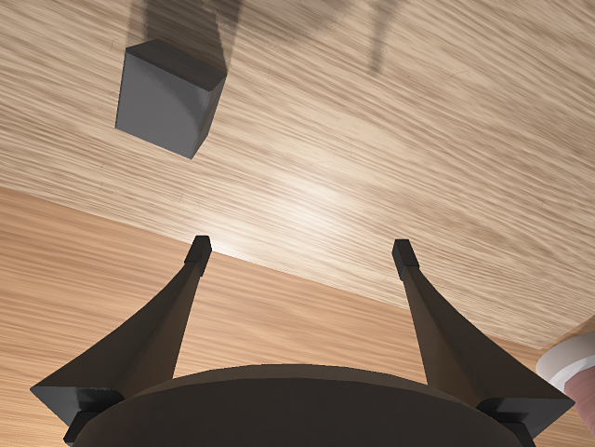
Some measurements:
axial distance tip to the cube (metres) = 0.037
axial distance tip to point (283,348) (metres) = 0.069
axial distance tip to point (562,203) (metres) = 0.073
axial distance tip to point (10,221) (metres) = 0.067
